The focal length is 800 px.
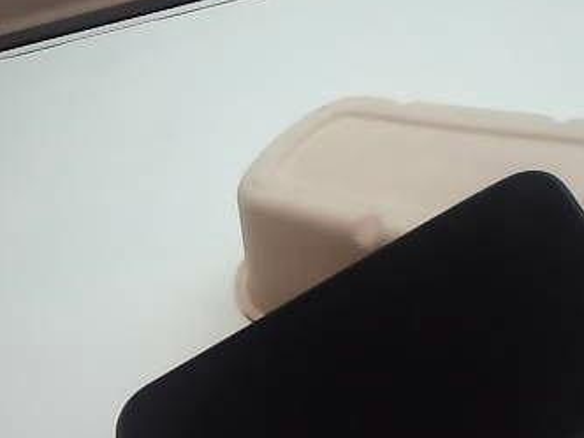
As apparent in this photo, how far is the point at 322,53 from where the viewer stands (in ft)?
1.68

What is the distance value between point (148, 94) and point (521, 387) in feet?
1.32

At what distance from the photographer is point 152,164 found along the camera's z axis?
1.532 ft

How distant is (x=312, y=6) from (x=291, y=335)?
1.277 ft

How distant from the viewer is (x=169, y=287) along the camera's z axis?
14.35 inches

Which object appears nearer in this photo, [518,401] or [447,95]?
[518,401]

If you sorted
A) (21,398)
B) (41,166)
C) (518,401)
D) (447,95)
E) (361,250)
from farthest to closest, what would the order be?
(41,166) → (447,95) → (21,398) → (361,250) → (518,401)

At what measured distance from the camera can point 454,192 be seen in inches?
10.37

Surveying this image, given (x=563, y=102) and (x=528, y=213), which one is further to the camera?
(x=563, y=102)

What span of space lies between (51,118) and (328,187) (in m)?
0.34

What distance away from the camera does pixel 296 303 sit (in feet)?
0.82

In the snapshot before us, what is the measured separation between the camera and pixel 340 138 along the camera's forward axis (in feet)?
1.04

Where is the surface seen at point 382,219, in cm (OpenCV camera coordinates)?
(3.0, 0.0, 26.4)

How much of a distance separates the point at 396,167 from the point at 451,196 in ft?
0.10

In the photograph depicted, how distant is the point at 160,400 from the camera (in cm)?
26.1

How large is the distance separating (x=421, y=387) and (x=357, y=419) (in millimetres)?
20

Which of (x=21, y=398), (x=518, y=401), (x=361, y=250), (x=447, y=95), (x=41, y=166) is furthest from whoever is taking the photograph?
(x=41, y=166)

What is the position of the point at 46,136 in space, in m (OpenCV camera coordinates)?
(-0.163, -0.055, 0.546)

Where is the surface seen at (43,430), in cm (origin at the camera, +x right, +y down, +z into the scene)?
(-9.5, 8.1, 31.9)

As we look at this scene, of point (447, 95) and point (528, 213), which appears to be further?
point (447, 95)

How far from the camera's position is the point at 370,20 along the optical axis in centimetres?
53.2

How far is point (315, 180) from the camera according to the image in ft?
0.97

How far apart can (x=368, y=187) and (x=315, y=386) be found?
8.1 cm
